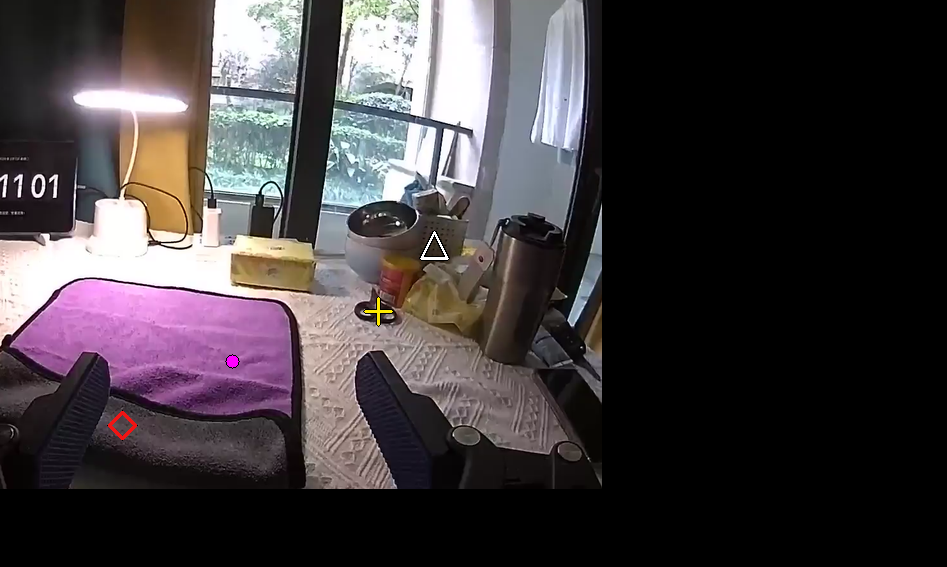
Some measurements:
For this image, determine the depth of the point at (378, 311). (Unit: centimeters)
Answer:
around 53.0 centimeters
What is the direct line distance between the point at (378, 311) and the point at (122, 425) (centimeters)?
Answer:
around 37.3 centimeters
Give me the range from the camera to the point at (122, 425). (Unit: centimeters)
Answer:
around 24.2 centimeters
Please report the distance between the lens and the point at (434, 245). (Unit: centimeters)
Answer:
around 65.4 centimeters
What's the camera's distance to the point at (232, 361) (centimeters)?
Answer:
around 37.3 centimeters
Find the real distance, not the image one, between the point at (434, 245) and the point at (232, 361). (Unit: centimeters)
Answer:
around 42.5 centimeters
